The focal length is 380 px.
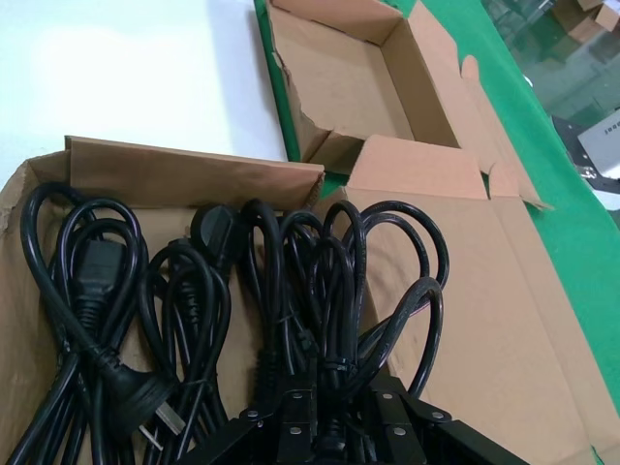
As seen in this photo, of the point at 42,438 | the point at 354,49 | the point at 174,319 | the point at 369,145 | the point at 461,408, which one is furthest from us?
the point at 354,49

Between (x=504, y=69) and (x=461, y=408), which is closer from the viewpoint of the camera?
(x=461, y=408)

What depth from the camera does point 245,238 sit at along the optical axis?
0.859 ft

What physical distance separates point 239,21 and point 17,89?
24.2 cm

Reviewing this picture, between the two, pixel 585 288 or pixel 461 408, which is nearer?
pixel 461 408

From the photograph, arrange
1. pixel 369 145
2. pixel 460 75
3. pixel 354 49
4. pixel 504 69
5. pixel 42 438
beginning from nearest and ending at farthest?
1. pixel 42 438
2. pixel 369 145
3. pixel 354 49
4. pixel 460 75
5. pixel 504 69

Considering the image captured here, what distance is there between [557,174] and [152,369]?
0.668 meters

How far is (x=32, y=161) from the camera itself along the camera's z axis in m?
0.200

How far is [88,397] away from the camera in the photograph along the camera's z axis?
182 mm

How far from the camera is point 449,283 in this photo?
312 mm

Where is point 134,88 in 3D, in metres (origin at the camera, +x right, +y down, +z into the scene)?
(-0.152, -0.125, 0.321)

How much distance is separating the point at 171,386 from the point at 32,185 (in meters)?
0.132

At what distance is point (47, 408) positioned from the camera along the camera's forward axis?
0.559 ft

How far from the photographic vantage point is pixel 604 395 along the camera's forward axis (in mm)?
336

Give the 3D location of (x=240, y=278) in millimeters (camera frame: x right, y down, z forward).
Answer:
(-52, 32, 276)

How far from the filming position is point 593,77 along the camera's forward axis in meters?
3.926

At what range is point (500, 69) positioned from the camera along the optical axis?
72.3cm

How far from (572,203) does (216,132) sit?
22.32 inches

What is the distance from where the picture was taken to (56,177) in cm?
21.8

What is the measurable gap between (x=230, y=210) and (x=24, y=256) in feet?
0.383

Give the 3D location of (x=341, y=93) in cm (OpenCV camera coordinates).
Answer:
(3.5, -16.6, 44.6)

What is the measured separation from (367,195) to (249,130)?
0.431 ft

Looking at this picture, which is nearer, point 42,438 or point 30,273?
point 42,438
